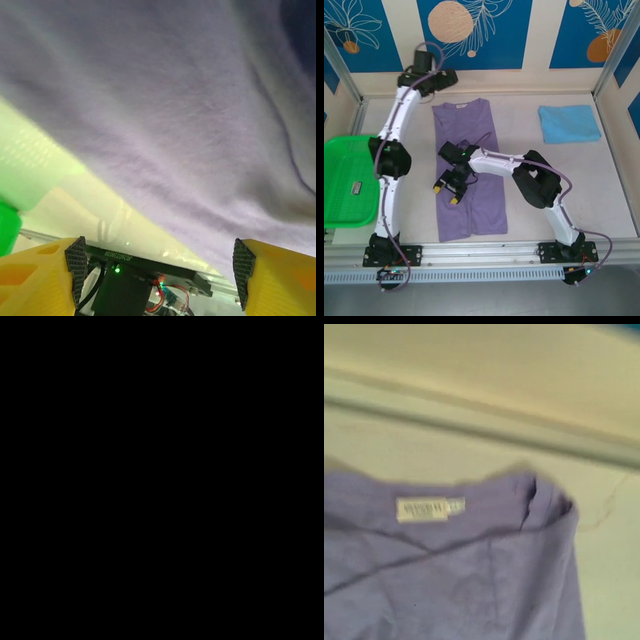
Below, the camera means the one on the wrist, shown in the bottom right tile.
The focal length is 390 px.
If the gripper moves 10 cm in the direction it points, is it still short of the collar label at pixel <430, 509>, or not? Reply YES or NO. YES
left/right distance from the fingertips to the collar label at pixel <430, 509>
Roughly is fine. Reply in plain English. Relative to the jaws, the side-to-side position of the collar label at pixel <430, 509> is 3 cm to the left.
